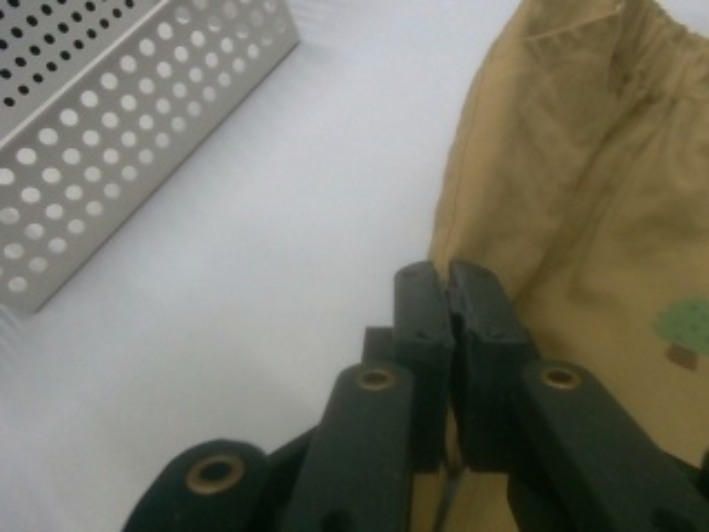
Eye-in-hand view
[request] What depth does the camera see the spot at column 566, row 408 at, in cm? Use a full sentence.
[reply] The spot at column 566, row 408 lies at roughly 6.1 centimetres from the camera.
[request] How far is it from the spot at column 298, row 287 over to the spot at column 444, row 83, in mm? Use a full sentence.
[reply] The spot at column 298, row 287 and the spot at column 444, row 83 are 158 millimetres apart.
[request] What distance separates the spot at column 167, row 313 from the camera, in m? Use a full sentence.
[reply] The estimated depth of the spot at column 167, row 313 from the camera is 0.277 metres.
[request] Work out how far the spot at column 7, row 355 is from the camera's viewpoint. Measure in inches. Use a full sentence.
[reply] From where the picture was taken, the spot at column 7, row 355 is about 11.9 inches away.
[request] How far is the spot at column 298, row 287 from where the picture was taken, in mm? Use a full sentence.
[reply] The distance from the camera to the spot at column 298, row 287 is 256 millimetres.
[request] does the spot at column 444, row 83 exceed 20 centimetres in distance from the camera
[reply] Yep.
